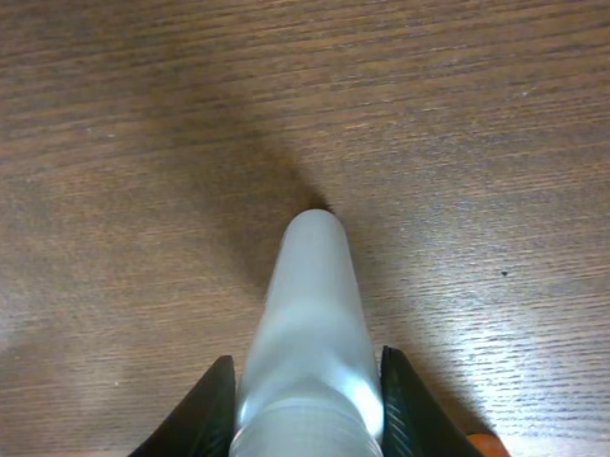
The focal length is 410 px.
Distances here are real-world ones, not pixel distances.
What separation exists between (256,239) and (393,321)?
7.1 cm

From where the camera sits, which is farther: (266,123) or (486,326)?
(486,326)

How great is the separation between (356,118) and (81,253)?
0.419ft

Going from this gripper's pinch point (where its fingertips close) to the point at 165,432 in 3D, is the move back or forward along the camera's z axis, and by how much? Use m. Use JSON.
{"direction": "back", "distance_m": 0.033}

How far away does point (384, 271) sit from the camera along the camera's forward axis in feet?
0.58

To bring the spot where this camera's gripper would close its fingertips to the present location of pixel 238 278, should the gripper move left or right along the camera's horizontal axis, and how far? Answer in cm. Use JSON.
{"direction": "left", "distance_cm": 2.5}

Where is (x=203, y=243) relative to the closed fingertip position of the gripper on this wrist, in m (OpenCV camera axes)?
(-0.039, -0.028, 0.078)

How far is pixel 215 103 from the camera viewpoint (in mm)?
158

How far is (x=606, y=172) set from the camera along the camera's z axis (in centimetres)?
16.9

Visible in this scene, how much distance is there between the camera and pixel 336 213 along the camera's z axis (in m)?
0.17

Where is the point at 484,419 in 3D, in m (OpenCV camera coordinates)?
(0.086, 0.092, 0.200)

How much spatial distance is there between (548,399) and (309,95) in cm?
17.8

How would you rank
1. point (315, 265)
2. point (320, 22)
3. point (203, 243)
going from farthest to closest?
point (203, 243) → point (320, 22) → point (315, 265)

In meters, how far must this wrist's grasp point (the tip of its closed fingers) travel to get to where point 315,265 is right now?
0.04

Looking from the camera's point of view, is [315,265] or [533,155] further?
[533,155]

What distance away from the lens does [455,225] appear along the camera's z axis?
17.3 centimetres

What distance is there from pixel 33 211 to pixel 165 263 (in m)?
0.06

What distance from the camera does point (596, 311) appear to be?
185mm

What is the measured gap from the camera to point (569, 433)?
8.01 inches

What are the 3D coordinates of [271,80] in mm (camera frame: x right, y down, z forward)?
(-13, -56, 156)

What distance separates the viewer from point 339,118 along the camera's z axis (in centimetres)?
16.0

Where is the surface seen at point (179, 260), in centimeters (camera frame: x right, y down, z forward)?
(-5.4, 1.4, 17.4)

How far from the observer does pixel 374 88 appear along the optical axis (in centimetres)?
15.8

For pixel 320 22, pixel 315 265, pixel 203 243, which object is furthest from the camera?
pixel 203 243

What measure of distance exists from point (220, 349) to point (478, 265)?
4.70 inches

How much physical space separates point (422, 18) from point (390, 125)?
39mm

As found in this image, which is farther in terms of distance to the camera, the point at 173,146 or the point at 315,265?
the point at 173,146
